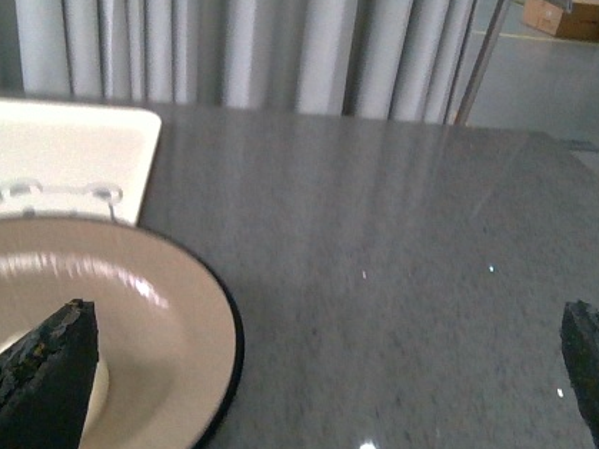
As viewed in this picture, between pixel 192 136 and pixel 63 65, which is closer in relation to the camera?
pixel 192 136

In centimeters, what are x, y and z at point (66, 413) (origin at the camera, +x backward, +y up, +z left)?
(-8.9, -3.0, 3.7)

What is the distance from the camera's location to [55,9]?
24.69 inches

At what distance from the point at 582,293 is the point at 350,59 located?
411mm

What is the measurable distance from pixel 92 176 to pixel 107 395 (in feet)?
0.909

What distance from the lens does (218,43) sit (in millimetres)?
691

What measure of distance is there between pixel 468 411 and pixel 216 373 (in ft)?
0.504

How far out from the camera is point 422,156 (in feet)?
2.170

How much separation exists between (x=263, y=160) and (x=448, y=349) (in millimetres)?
292

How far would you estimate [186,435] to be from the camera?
0.777 ft

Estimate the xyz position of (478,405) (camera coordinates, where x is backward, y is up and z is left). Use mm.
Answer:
(-338, -103, -102)

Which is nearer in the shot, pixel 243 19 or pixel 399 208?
pixel 399 208

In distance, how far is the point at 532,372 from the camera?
368 millimetres

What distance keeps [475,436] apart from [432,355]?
0.061m

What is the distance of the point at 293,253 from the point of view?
44.8 cm

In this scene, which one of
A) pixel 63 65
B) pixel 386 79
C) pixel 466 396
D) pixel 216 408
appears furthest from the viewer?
pixel 386 79

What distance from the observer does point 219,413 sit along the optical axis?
9.70 inches

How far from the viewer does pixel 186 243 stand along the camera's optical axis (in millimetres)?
438

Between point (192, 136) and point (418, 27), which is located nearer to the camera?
point (192, 136)

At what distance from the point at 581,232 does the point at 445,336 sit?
239 millimetres

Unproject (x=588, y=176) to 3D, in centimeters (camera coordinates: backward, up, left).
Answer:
(-66.8, 5.6, -33.3)

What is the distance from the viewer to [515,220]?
54.6cm

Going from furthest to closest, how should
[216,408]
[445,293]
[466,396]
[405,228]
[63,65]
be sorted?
[63,65], [405,228], [445,293], [466,396], [216,408]
